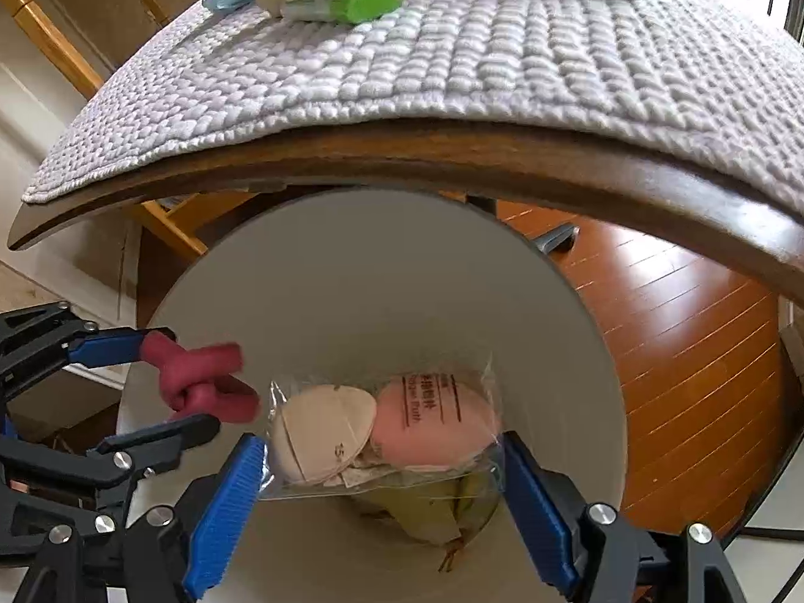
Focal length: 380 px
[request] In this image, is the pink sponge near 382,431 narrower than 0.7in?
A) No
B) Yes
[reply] A)
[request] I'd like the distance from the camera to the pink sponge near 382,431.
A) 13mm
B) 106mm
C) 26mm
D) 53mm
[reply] B)
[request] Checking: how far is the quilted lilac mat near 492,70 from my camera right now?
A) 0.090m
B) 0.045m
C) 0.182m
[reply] A)
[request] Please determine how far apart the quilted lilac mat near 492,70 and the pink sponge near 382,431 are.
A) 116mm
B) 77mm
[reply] A)
